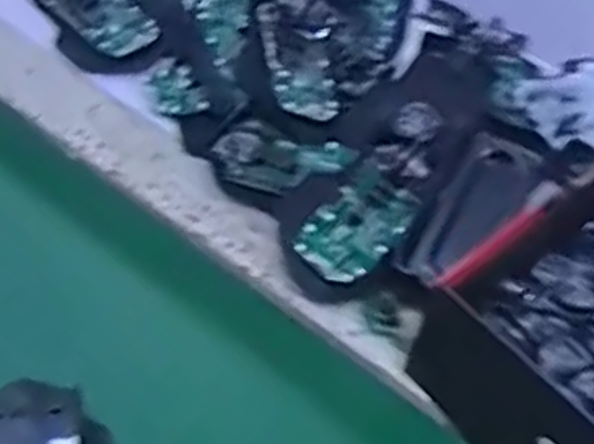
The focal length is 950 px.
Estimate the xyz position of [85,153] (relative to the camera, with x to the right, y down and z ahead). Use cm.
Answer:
(-13.2, -4.3, 58.4)

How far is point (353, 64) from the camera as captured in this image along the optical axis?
0.641 metres

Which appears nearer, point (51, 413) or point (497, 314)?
point (51, 413)

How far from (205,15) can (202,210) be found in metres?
0.139

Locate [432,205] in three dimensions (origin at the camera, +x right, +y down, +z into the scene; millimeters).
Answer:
(79, -10, 561)

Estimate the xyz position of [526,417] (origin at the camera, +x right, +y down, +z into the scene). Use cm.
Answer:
(11.8, 10.0, 50.2)

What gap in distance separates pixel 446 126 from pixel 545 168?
66mm

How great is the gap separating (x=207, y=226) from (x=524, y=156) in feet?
0.635

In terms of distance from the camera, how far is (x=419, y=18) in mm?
702

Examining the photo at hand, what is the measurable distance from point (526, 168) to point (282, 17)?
0.180 meters

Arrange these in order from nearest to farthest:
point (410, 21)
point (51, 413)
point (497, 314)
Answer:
point (51, 413) < point (497, 314) < point (410, 21)

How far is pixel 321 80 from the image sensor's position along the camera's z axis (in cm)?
60.4

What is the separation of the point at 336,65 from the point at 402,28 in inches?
3.73

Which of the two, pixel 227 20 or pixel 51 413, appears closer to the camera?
pixel 51 413

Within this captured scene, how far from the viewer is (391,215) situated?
1.825 feet

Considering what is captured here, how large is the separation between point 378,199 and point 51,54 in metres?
0.245

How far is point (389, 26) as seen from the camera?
2.267ft

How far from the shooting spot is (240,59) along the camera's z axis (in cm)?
61.5

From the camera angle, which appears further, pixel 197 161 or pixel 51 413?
pixel 197 161

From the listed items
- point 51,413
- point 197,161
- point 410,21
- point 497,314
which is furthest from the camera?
point 410,21

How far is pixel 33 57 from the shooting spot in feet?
2.068

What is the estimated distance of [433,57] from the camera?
62.8 centimetres

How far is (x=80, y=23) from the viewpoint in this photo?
2.139 ft
